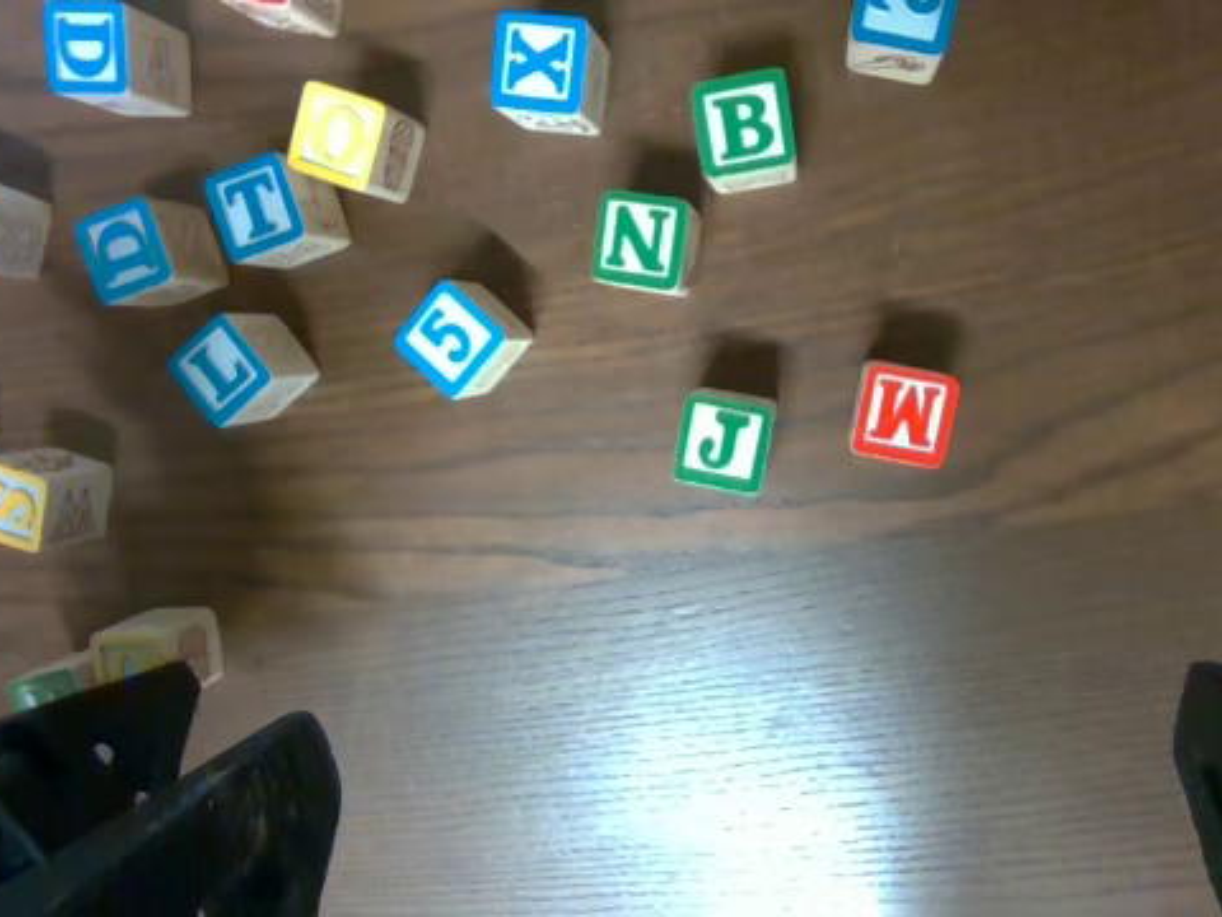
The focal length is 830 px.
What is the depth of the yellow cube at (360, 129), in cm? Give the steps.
Actual size: about 2.8 cm
Edge pixels: (342, 183), (370, 101)
Apparent size = sqrt((370 - 342)^2 + (183 - 101)^2) = 87 px
Depth = focal length * actual size / apparent size = 830 * 2.8 / 87 = 26.7 cm
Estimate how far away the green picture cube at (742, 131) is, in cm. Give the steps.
Actual size: about 3.0 cm
Edge pixels: (699, 139), (792, 124)
Apparent size = sqrt((792 - 699)^2 + (139 - 124)^2) = 94 px
Depth = focal length * actual size / apparent size = 830 * 3.0 / 94 = 26.5 cm
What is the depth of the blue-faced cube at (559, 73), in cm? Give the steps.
Actual size: about 3.6 cm
Edge pixels: (495, 68), (606, 78)
Apparent size = sqrt((606 - 495)^2 + (78 - 68)^2) = 111 px
Depth = focal length * actual size / apparent size = 830 * 3.6 / 111 = 26.9 cm
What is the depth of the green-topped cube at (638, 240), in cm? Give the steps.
Actual size: about 3.2 cm
Edge pixels: (598, 234), (696, 250)
Apparent size = sqrt((696 - 598)^2 + (250 - 234)^2) = 99 px
Depth = focal length * actual size / apparent size = 830 * 3.2 / 99 = 26.8 cm
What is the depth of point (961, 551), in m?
0.303
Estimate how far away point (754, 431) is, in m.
0.274
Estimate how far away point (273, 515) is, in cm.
32.9
